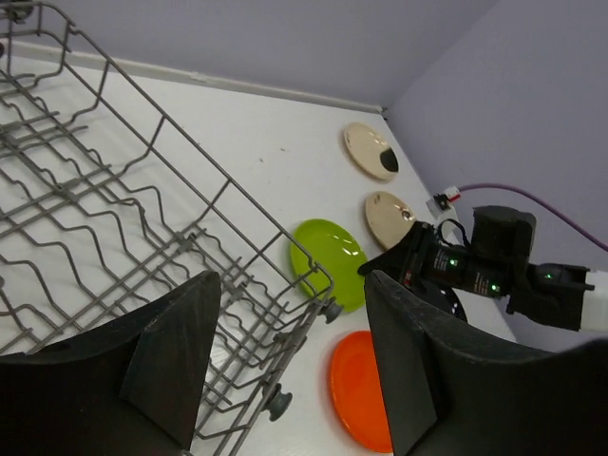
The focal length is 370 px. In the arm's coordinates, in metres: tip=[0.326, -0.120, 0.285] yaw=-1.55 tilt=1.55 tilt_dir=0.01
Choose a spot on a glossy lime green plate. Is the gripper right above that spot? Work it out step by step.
Glossy lime green plate: at (334, 249)
Where the gripper would land: (136, 407)
Offset right in the picture: about 0.232 m
Offset up in the picture: about 0.260 m
Picture right, in the arm's axes = (cos(yaw), sin(yaw)) = (cos(-1.55), sin(-1.55)) = (0.021, -1.000)
Picture up, in the arm's axes = (-sin(yaw), cos(yaw)) = (1.000, 0.021)
Move = offset right * picture right + offset up * picture up = 0.232 * (0.021, -1.000) + 0.260 * (1.000, 0.021) = (0.265, -0.227) m
Goal = tip + move = (0.326, -0.120) + (0.265, -0.227) = (0.591, -0.347) m
Distance to move = sqrt(0.265^2 + (-0.227)^2) = 0.349 m
Lined up (within 0.02 m)? 0.349 >= 0.02, so no
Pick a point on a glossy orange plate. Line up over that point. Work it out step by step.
Glossy orange plate: at (355, 391)
Where the gripper would land: (136, 407)
Offset right in the picture: about 0.259 m
Offset up in the picture: about 0.051 m
Picture right, in the arm's axes = (cos(yaw), sin(yaw)) = (cos(-1.55), sin(-1.55)) = (0.021, -1.000)
Picture up, in the arm's axes = (-sin(yaw), cos(yaw)) = (1.000, 0.021)
Move = offset right * picture right + offset up * picture up = 0.259 * (0.021, -1.000) + 0.051 * (1.000, 0.021) = (0.056, -0.258) m
Goal = tip + move = (0.326, -0.120) + (0.056, -0.258) = (0.382, -0.378) m
Distance to move = sqrt(0.056^2 + (-0.258)^2) = 0.264 m
Lined up before moving (within 0.02 m)? 0.264 >= 0.02, so no
